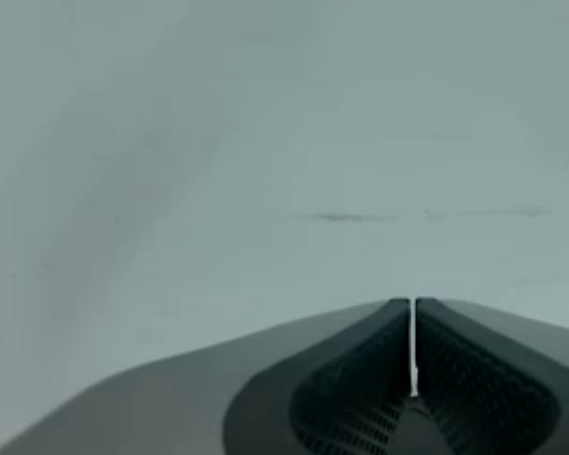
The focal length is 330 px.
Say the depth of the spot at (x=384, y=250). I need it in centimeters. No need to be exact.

Relative to the camera, the spot at (x=384, y=250) sits at a depth of 39cm.

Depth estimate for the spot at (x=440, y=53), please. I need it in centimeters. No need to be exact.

Seen from the camera, the spot at (x=440, y=53) lies at a depth of 35cm.

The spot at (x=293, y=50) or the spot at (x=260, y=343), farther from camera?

Between the spot at (x=293, y=50) and the spot at (x=260, y=343), the object deeper in the scene is the spot at (x=293, y=50).

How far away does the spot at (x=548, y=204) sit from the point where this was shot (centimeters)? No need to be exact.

Judging by eye, the spot at (x=548, y=204) is 34cm from the camera.

